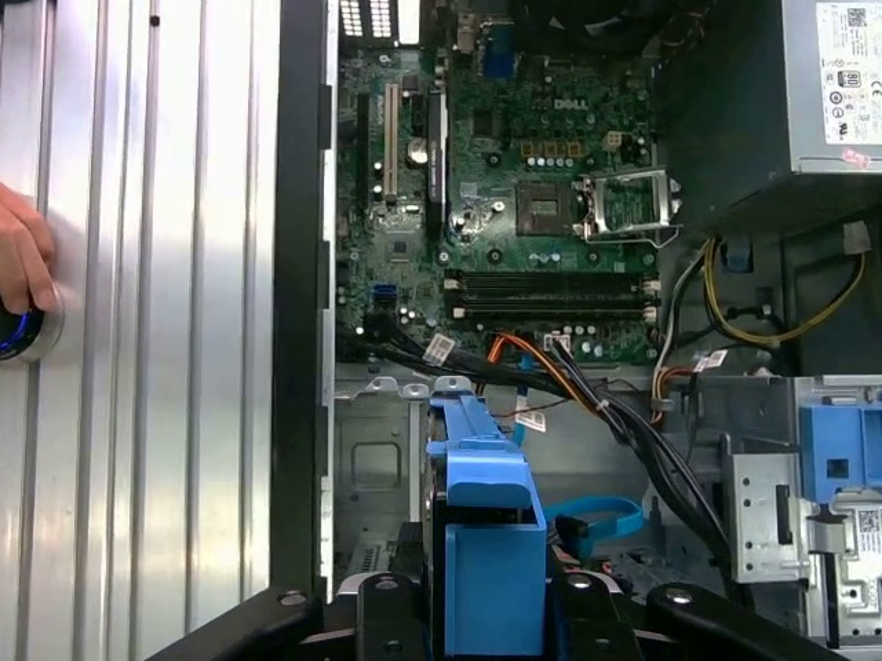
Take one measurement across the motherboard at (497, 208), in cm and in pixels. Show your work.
True span ≈ 21.8 cm
Opposite edges: (487, 345), (511, 43)
Span in pixels = √((511 - 487)² + (345 - 43)²) = 303 px
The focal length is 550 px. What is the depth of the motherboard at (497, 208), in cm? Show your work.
Distance from the camera = focal length · true span / span in pixels = 550 · 21.8 / 303 = 39.6 cm
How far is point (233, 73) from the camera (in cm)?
43.4
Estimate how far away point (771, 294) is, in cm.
42.9
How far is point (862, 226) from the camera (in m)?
0.343
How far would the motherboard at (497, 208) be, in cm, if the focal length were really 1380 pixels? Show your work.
Distance from the camera = focal length · true span / span in pixels = 1380 · 21.8 / 303 = 99.3 cm
